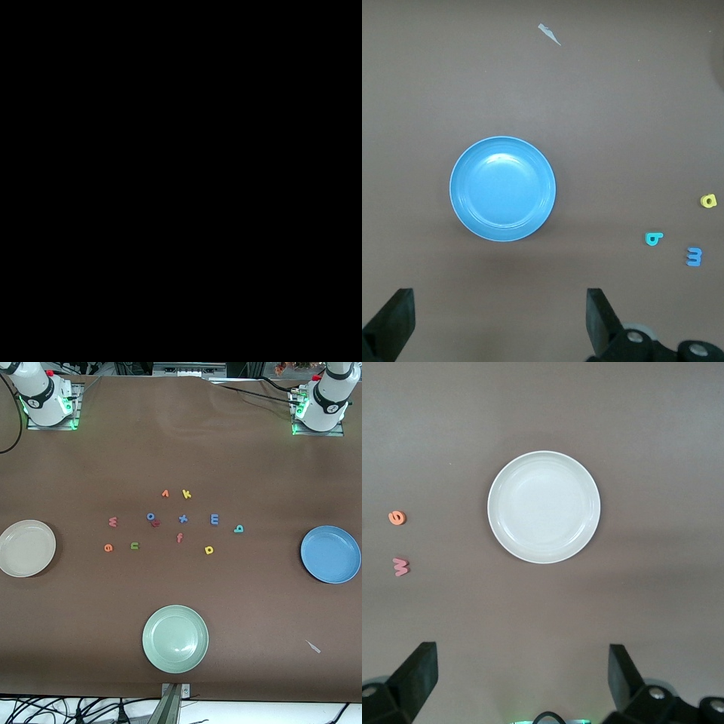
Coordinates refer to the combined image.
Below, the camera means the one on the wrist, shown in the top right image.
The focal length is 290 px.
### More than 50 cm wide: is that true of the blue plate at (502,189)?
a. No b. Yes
a

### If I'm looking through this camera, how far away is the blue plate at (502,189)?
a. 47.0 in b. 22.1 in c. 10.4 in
b

